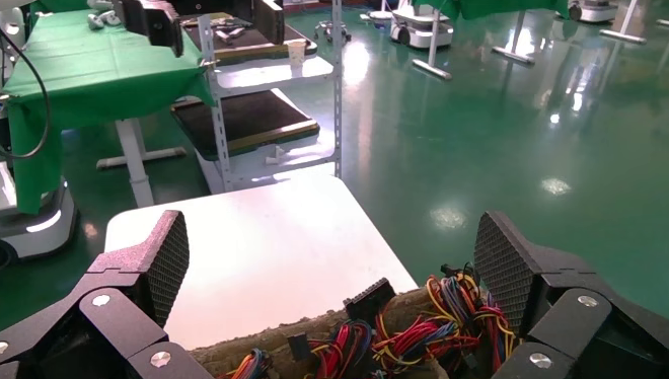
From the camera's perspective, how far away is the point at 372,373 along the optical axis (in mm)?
380

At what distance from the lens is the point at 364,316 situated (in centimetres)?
42.7

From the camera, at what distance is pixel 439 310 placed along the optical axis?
1.349 ft

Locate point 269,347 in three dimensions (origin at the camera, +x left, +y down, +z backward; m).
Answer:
(0.062, 0.148, -0.409)

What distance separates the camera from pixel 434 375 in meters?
0.403

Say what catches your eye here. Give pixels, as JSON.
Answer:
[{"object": "wires", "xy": [438, 323]}]

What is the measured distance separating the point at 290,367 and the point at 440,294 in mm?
159

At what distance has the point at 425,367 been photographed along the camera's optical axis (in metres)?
0.409

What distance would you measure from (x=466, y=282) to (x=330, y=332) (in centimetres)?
13.9

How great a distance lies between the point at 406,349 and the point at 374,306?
5.2 cm

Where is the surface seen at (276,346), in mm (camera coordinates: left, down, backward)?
(55, 148, -411)

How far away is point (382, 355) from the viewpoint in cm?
40.3

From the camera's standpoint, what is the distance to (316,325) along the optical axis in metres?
0.420

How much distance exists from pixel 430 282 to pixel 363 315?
0.239 ft

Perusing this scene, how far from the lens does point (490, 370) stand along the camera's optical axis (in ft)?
1.328
